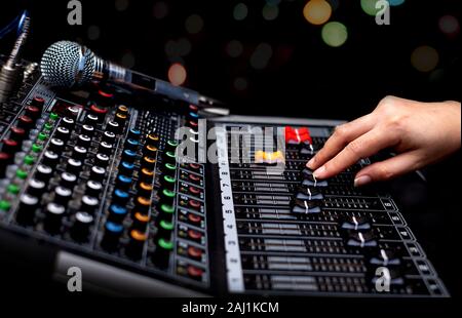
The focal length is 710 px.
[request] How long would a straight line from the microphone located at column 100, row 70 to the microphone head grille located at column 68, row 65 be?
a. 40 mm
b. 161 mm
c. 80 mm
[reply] a
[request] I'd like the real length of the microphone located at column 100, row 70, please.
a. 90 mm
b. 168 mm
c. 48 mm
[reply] b
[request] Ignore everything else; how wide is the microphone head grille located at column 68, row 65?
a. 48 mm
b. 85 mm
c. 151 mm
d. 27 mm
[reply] a
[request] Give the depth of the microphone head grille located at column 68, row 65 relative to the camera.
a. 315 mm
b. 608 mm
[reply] b
